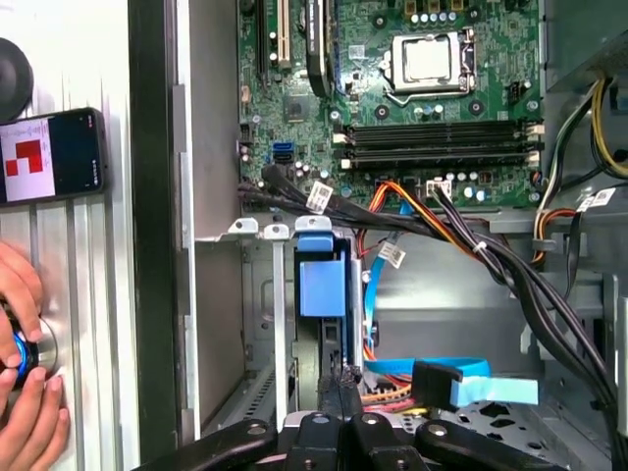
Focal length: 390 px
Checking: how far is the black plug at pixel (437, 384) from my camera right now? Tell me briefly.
The black plug at pixel (437, 384) is at a depth of 130 millimeters.

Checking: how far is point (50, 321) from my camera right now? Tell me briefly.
Point (50, 321) is at a depth of 376 millimeters.

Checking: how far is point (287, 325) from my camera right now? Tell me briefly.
Point (287, 325) is at a depth of 195 millimeters.

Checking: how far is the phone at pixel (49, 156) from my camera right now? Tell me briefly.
The phone at pixel (49, 156) is at a depth of 358 millimeters.

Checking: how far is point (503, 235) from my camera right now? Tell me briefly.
Point (503, 235) is at a depth of 322 millimeters.

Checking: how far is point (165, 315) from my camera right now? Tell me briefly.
Point (165, 315) is at a depth of 177 millimeters.

